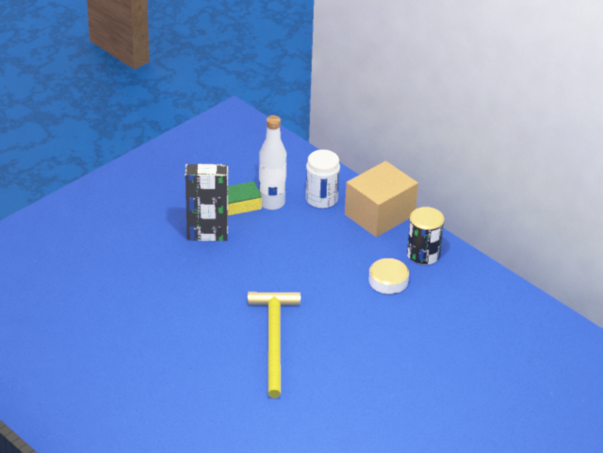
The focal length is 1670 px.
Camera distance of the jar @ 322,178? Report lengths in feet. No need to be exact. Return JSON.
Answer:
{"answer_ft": 12}
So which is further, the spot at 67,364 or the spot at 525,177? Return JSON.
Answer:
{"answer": "spot at 525,177"}
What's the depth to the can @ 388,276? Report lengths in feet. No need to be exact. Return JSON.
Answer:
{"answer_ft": 12}
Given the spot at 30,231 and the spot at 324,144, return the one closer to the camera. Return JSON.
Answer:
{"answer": "spot at 30,231"}
